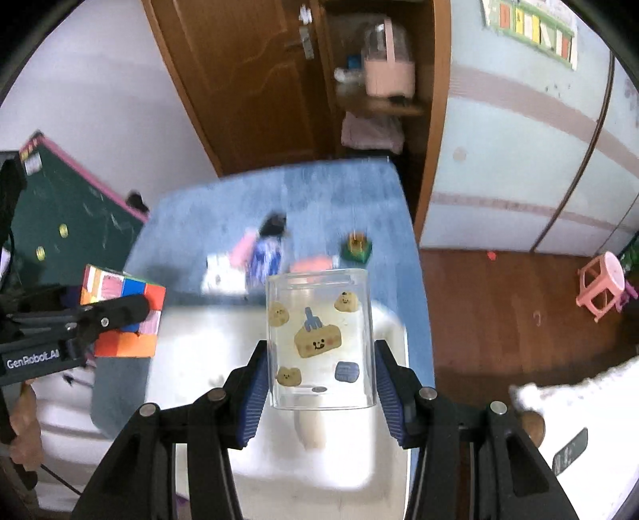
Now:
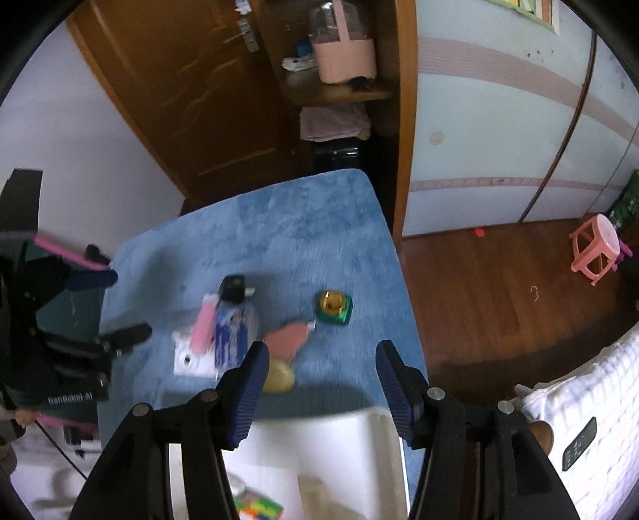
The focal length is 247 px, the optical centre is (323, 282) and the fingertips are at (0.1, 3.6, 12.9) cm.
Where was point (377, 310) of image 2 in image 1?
[391, 259]
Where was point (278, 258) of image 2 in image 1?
[314, 214]
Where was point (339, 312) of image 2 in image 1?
[360, 250]
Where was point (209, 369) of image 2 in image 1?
[239, 286]
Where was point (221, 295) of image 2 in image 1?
[262, 230]
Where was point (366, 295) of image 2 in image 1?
[383, 248]
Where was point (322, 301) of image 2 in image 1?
[349, 239]
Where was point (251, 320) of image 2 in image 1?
[286, 250]
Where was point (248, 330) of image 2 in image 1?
[282, 255]
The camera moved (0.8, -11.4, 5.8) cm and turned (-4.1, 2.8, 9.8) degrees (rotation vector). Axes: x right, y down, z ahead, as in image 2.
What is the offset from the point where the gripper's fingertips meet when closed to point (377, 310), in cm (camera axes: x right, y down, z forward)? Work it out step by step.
Same point in image 1: (391, 259)
Lens distortion: small
With the camera's turn undone = (391, 259) rotated by (4.1, -2.8, -9.8) degrees = (373, 231)
Shift in y = 231 − 310 = -79 px
Pixels from centre = 231 − 282 = -51 px
Depth = (focal length × move down − pixels from centre × move ahead) ÷ shift = (247 × (-11.4) − (-51) × 5.8) ÷ (-79) = (-2815.8 − (-295.8)) ÷ (-79) = -2520 ÷ (-79) = 31.9 cm
Right of the camera = (x − centre x) × depth ÷ focal length = (377 − 323) × 31.9 ÷ 247 = 7.0 cm
Down from the camera = (y − centre y) × depth ÷ focal length = (310 − 282) × 31.9 ÷ 247 = 3.6 cm
Offset = (right, down, depth) − fingertips = (7.0, 3.6, 31.9) − (0.1, 3.6, 12.9) = (6.9, 0.0, 19.0) cm
Between the fingers? no
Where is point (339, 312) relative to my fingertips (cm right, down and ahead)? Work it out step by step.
Same point in image 1: (360, 250)
Lens distortion: small
With the camera's turn undone = (360, 250) rotated by (4.1, -2.8, -9.8) degrees = (341, 227)
Shift in y = 227 − 312 = -85 px
Pixels from centre = 227 − 282 = -55 px
Depth = (focal length × move down − pixels from centre × move ahead) ÷ shift = (247 × (-11.4) − (-55) × 5.8) ÷ (-85) = (-2815.8 − (-319)) ÷ (-85) = -2496.8 ÷ (-85) = 29.4 cm
Right of the camera = (x − centre x) × depth ÷ focal length = (339 − 323) × 29.4 ÷ 247 = 1.9 cm
Down from the camera = (y − centre y) × depth ÷ focal length = (312 − 282) × 29.4 ÷ 247 = 3.6 cm
Offset = (right, down, depth) − fingertips = (1.9, 3.6, 29.4) − (0.1, 3.6, 12.9) = (1.8, 0.0, 16.5) cm
Between the fingers? no
